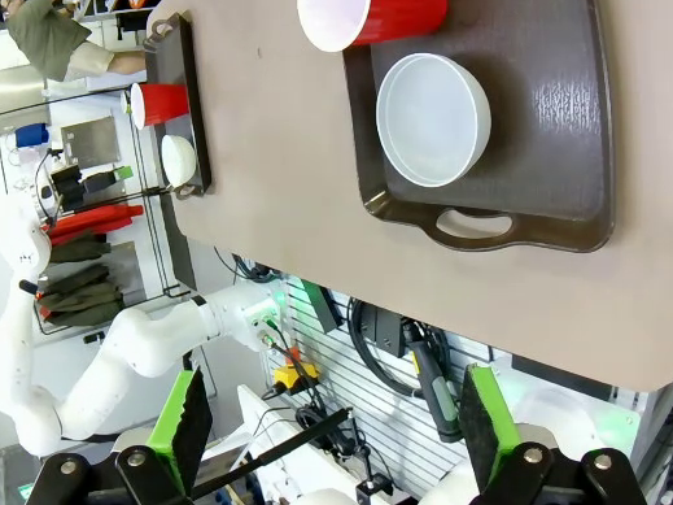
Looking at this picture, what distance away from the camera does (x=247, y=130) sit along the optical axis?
751mm

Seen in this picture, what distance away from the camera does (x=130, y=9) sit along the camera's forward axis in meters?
2.81

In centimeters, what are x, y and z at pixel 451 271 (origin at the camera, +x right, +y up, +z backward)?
(12.0, -2.0, -47.9)

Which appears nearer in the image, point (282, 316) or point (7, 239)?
point (7, 239)

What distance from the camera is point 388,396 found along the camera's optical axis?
90.3 centimetres

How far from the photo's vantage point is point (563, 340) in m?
0.39

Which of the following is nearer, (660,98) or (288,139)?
(660,98)

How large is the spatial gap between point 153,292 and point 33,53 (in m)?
2.66

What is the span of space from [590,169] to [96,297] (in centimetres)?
432.3

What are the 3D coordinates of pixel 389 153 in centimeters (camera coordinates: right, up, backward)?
(4.9, 9.1, -42.8)

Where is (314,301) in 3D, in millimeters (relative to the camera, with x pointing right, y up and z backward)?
(-46, -104, -989)

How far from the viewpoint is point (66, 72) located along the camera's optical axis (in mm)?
2751

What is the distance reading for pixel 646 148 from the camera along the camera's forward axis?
0.28 m

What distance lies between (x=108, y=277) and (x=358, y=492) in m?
3.93

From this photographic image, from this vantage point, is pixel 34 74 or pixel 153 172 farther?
pixel 153 172

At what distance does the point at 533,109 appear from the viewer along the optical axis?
350 millimetres

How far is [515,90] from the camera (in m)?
0.36

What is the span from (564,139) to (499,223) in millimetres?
99

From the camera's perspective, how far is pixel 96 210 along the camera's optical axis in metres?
3.79

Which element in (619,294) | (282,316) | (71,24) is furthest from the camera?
(71,24)

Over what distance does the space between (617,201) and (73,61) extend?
11.119ft

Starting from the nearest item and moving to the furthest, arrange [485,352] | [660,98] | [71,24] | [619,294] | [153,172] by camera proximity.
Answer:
[660,98]
[619,294]
[485,352]
[71,24]
[153,172]

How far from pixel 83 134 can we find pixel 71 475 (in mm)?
4445
